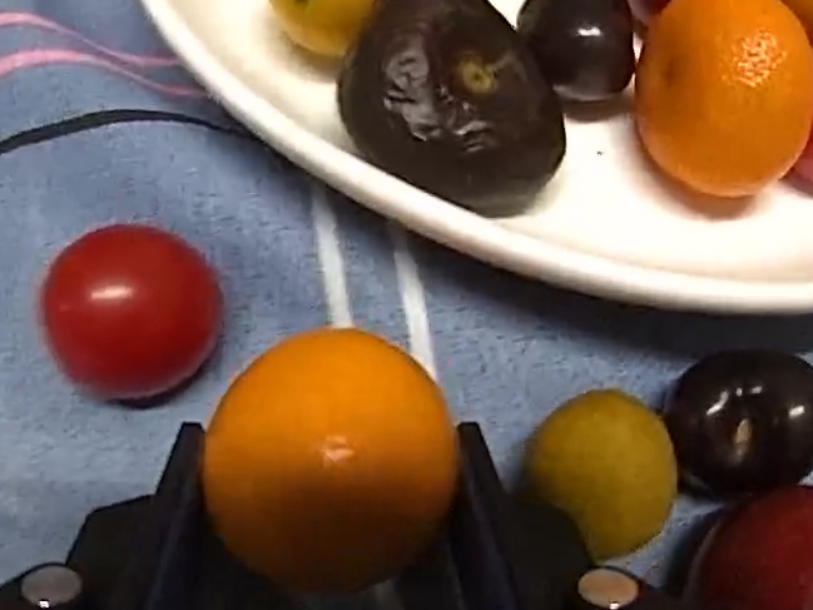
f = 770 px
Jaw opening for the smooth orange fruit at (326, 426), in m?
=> I'd estimate 0.036 metres.
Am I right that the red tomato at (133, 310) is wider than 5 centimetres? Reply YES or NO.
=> NO.
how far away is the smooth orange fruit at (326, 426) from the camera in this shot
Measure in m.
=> Roughly 0.098 metres from the viewpoint.
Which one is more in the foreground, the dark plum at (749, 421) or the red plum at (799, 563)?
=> The red plum, by the look of it.
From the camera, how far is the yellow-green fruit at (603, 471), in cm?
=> The yellow-green fruit at (603, 471) sits about 10.9 centimetres away.
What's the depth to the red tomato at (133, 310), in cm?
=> 12.0 centimetres, roughly.
